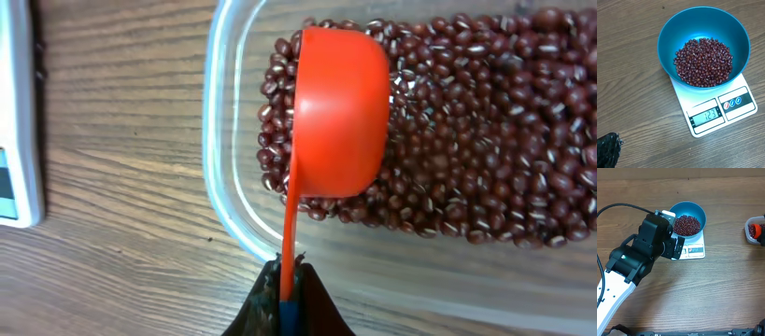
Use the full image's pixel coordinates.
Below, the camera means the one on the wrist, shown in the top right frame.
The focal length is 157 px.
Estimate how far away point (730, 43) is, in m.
0.335
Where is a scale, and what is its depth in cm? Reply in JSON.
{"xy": [734, 113], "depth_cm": 33.2}
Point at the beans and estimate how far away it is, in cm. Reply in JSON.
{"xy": [703, 61], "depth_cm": 32.5}
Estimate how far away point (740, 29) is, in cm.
29.8
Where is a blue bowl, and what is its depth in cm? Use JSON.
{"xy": [667, 35], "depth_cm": 30.3}
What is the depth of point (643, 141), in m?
0.330
